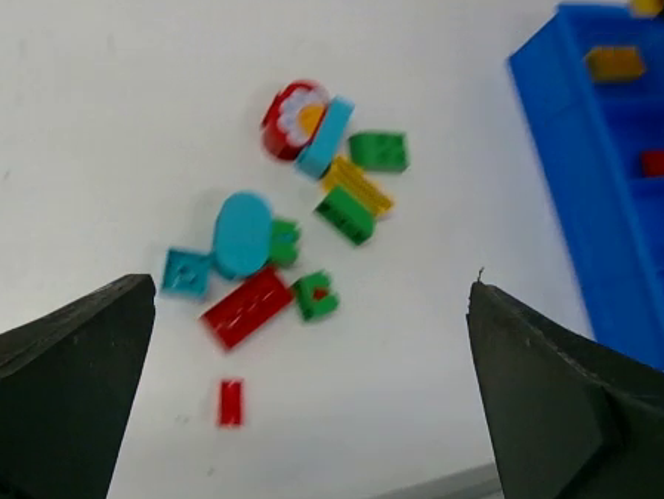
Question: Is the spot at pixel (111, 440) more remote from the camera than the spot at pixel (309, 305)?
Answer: no

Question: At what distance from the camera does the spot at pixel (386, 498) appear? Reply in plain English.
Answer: In this image, the depth of the spot at pixel (386, 498) is roughly 43.9 cm.

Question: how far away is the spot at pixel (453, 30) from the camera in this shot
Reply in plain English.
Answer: The scene depth at the spot at pixel (453, 30) is 58.4 cm.

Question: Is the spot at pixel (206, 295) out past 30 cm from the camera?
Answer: yes

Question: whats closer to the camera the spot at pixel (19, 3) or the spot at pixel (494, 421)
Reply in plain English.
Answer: Weighing the spot at pixel (19, 3) against the spot at pixel (494, 421) for camera distance, the nearer is the spot at pixel (494, 421).

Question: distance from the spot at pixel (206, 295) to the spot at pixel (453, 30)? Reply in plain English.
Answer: The spot at pixel (206, 295) and the spot at pixel (453, 30) sit about 37.1 cm from each other.

